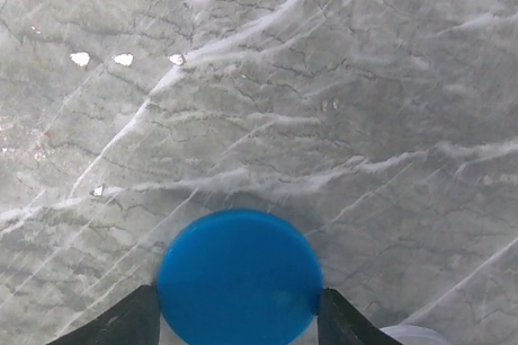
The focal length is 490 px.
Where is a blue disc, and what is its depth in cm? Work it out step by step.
Position in the image: (241, 274)
Endpoints: (157, 284), (322, 284)
Size in the image = 322 − 157 = 165 px
True size ≈ 5.0 cm
Depth = focal length × true size ÷ size in the image = 490 × 5.0 ÷ 165 = 14.8 cm
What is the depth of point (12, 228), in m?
0.141
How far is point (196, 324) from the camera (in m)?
0.149
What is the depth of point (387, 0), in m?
0.120
